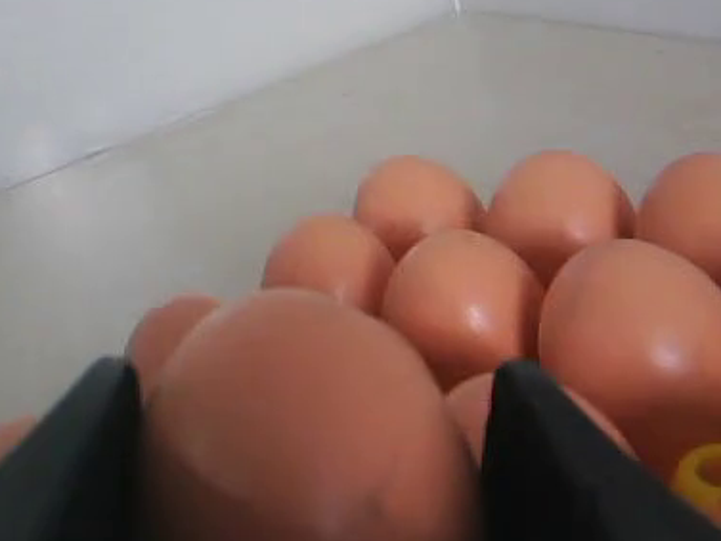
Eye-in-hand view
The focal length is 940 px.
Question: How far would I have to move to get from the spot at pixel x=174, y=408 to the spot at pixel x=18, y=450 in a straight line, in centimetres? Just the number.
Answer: 1.8

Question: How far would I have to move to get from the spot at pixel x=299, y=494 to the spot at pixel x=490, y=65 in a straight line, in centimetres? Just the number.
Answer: 56.8

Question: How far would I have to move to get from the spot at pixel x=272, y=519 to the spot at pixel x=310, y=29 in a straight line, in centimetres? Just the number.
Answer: 69.7

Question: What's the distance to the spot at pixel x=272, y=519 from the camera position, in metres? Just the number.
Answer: 0.094

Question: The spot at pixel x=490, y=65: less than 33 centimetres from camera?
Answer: nope

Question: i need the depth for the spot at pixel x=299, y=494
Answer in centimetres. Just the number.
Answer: 9.5

